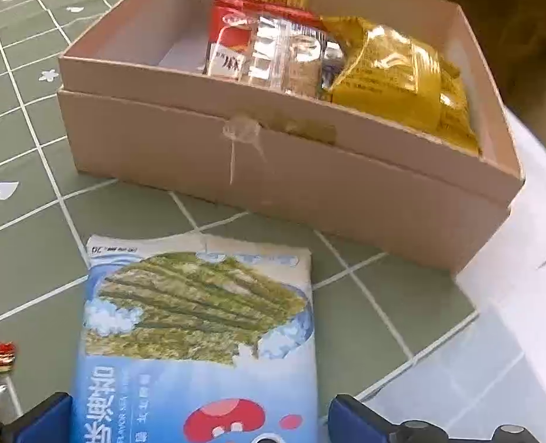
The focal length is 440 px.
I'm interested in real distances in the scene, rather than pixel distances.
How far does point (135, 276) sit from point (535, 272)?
0.709ft

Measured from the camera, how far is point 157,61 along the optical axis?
27.2cm

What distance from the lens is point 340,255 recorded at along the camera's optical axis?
202 mm

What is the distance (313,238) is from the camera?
0.205 m

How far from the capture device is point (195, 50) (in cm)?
29.3

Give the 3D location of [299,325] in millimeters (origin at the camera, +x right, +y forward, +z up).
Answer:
(9, 147, -35)

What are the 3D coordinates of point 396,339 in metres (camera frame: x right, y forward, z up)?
(0.055, 0.181, -0.049)

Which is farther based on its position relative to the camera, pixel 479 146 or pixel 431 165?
pixel 479 146

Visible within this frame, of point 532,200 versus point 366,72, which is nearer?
point 366,72

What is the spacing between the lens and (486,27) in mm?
575

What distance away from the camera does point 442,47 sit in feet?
0.995

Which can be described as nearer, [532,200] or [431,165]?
[431,165]

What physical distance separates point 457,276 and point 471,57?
13.9 cm

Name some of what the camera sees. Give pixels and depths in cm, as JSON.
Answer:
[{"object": "seaweed pack", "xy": [202, 362], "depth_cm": 13.1}, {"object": "pink box", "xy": [289, 174], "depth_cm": 18.6}]

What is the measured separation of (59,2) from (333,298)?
36.8cm

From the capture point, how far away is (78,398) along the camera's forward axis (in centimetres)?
11.6

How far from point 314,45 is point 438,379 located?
7.09 inches

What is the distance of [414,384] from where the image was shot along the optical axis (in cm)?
17.0
